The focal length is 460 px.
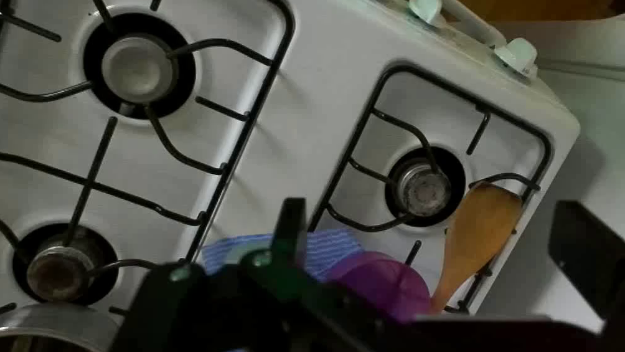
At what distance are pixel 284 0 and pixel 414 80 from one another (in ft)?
0.514

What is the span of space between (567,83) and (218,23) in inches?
18.34

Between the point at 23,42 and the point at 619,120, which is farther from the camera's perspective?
the point at 619,120

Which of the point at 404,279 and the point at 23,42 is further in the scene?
the point at 404,279

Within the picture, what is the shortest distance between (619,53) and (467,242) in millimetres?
294

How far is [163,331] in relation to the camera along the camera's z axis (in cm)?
9.3

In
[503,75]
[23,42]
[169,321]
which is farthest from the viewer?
[503,75]

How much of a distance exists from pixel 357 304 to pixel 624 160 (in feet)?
1.694

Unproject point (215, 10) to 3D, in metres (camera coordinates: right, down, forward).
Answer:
(-0.089, -0.153, 0.425)

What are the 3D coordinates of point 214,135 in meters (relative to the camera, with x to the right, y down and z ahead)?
(-0.098, -0.041, 0.464)

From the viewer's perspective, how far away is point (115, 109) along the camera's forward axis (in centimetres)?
44.1

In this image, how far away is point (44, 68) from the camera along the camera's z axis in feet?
1.386

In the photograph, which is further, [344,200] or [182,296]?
[344,200]

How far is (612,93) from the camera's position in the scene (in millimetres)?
524

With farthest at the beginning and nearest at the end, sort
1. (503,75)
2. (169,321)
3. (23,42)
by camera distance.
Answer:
(503,75) > (23,42) > (169,321)

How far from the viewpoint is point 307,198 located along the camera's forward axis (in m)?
0.499

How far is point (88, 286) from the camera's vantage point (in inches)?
19.35

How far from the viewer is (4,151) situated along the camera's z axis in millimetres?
443

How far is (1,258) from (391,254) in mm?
410

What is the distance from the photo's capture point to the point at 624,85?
0.512 meters

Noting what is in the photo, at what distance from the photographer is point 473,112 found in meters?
0.498

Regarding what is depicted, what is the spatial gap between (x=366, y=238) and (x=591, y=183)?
0.886 ft

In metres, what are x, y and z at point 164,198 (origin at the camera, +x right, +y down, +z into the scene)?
(-0.151, 0.023, 0.479)
